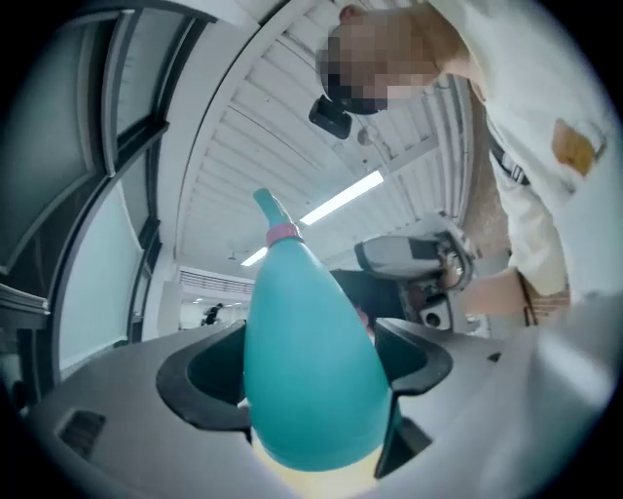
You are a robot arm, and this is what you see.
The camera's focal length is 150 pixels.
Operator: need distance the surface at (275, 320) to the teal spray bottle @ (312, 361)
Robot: 2.4 cm
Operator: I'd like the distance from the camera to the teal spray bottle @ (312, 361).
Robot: 5.1 cm
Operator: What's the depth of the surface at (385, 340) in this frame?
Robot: 6.3 cm
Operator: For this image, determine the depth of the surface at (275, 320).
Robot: 6.3 cm
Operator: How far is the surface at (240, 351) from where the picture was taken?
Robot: 6.5 cm
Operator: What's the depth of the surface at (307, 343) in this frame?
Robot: 5.6 cm
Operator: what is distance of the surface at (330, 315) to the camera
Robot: 6.5 cm
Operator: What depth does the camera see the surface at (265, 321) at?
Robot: 6.5 cm
